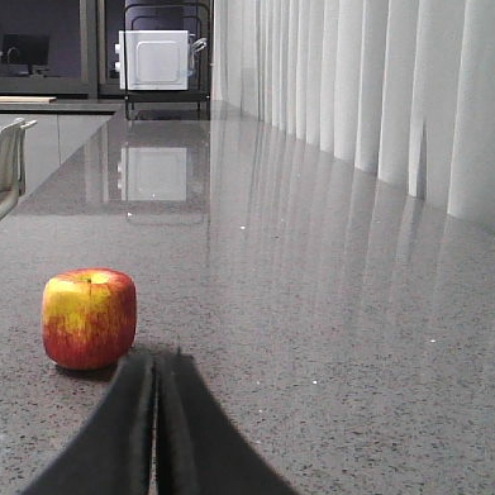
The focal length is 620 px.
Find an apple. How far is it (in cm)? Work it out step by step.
Pixel: (89, 318)
Edge pixels: (89, 269), (89, 370)
Apparent size = 370 - 269 = 101 px
True size ~ 7.4 cm
Distance from the camera = focal length * true size / apparent size = 620 * 7.4 / 101 = 45.4 cm
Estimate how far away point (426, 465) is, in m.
0.345
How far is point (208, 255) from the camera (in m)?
0.739
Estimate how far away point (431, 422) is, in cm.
38.8
